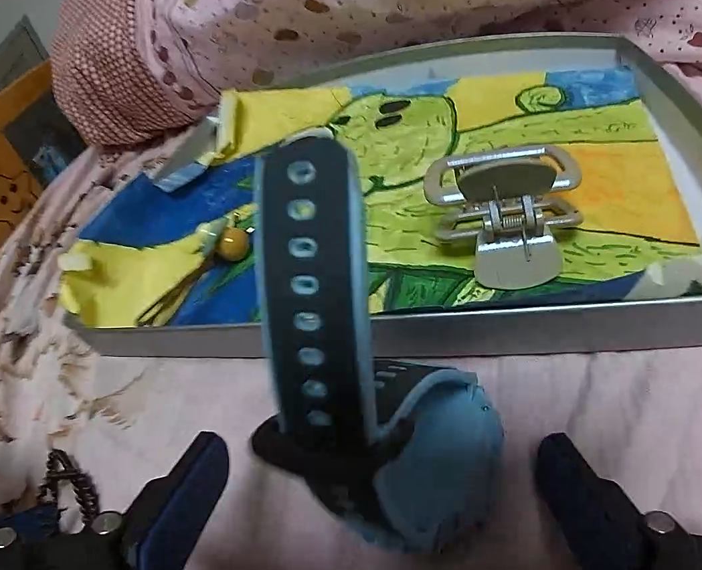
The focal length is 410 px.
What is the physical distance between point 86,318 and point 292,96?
0.232m

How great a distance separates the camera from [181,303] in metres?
0.214

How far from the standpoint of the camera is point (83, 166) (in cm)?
48.1

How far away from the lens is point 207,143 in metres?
0.323

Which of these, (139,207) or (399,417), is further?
(139,207)

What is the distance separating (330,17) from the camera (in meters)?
0.272

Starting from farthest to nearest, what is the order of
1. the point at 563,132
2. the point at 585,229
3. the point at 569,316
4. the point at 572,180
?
the point at 563,132
the point at 585,229
the point at 572,180
the point at 569,316

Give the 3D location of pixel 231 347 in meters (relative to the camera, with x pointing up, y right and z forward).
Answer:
(-0.024, -0.048, 0.158)

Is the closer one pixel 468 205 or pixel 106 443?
pixel 468 205

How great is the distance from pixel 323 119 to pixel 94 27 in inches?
12.75

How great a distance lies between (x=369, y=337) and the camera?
0.063 m

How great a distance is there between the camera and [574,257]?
0.146 m

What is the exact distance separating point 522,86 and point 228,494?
291 millimetres

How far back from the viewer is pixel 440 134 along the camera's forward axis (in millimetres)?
237

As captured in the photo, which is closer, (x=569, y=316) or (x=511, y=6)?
(x=569, y=316)

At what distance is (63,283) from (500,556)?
25.4cm

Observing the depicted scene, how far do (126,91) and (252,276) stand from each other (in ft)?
1.103

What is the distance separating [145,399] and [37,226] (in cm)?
39.8

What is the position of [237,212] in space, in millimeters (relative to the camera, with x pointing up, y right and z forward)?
(48, -74, 257)

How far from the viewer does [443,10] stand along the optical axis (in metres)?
0.249

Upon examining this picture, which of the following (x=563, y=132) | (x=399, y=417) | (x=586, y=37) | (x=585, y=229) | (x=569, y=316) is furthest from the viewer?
(x=586, y=37)

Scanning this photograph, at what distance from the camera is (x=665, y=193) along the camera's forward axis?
0.150 metres

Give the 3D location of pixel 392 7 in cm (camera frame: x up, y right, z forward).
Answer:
(20.8, 2.6, 25.5)
